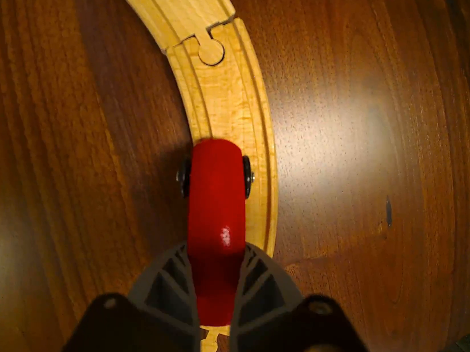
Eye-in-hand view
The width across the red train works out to 0.02 m.
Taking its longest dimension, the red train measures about 0.08 m.
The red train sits 0.11 m from the camera.
